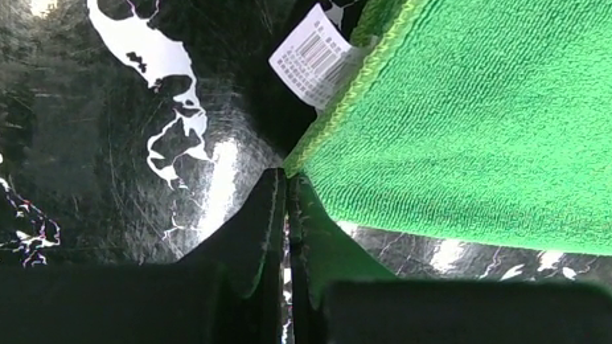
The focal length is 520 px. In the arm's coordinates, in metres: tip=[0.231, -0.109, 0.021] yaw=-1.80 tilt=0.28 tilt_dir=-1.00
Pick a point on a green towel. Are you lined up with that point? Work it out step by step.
Green towel: pixel (529, 107)
Spot straight below the gripper: (280, 154)
Gap right in the image ≈ 0.069 m
Gap up in the image ≈ 0.019 m
Image right, in the arm's axes = (cos(yaw), sin(yaw)) = (cos(-1.80), sin(-1.80)) = (-0.227, -0.974)
Image up, in the arm's axes = (-sin(yaw), cos(yaw)) = (0.974, -0.227)
Move = gap right × image right + gap up × image up = 0.069 × (-0.227, -0.974) + 0.019 × (0.974, -0.227) = (0.003, -0.072) m
Goal = tip + move = (0.231, -0.109) + (0.003, -0.072) = (0.234, -0.181) m
Distance to move = √(0.003² + (-0.072)²) = 0.072 m
Lined up (within 0.02 m)? 0.072 ≥ 0.02, so no
